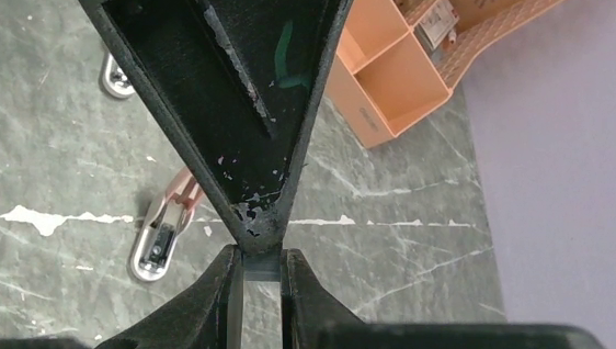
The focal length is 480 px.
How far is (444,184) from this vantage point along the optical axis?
635mm

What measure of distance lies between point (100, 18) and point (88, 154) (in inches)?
10.48

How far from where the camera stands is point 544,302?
62.3 cm

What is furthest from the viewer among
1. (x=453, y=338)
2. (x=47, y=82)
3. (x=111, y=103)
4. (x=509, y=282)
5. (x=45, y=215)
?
(x=509, y=282)

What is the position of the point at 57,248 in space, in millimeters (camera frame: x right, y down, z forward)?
(-171, 50, 313)

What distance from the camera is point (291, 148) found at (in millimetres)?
134

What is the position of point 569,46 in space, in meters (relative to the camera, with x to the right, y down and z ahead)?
(0.336, -0.164, 0.637)

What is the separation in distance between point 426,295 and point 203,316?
0.508m

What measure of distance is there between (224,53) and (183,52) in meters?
0.010

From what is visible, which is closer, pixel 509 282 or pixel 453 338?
pixel 453 338

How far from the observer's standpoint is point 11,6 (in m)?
0.337

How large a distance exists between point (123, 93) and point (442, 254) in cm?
41.7

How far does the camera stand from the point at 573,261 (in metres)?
0.605

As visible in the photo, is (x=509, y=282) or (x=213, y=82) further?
(x=509, y=282)

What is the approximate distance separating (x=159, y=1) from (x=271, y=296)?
33.5 centimetres

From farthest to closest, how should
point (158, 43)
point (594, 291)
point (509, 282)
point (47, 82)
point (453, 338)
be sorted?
point (509, 282) > point (594, 291) > point (47, 82) > point (158, 43) > point (453, 338)

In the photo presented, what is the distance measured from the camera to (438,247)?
593 millimetres

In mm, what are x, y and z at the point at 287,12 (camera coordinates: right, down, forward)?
(-5, -42, 125)

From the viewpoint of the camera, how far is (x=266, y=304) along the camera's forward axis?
0.409 meters

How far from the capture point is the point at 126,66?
113mm

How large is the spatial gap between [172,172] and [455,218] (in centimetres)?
39.7

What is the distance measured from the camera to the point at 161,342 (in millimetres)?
72

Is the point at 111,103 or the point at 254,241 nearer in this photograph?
the point at 254,241
